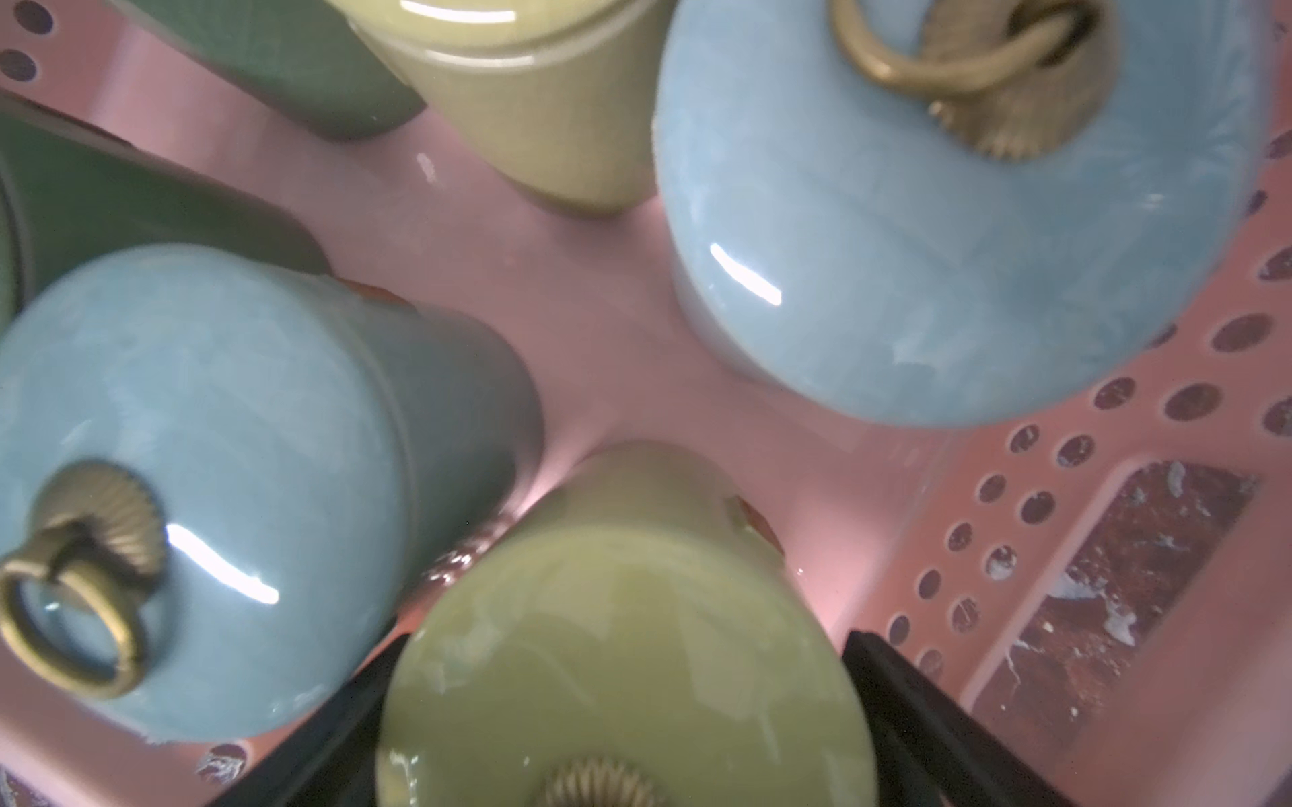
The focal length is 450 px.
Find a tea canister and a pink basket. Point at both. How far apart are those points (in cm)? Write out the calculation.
Tea canister: at (262, 435), depth: about 6.8 cm
Pink basket: at (1097, 615), depth: about 14.6 cm
Difference across the image: about 21.4 cm
Depth difference = 14.6 - 6.8 = 7.8 cm
Distance = sqrt(difference across the image^2 + depth difference^2) = sqrt(21.4^2 + 7.8^2) = 22.8 cm
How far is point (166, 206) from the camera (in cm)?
10.9
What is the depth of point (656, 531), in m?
0.070
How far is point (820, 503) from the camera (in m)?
0.149
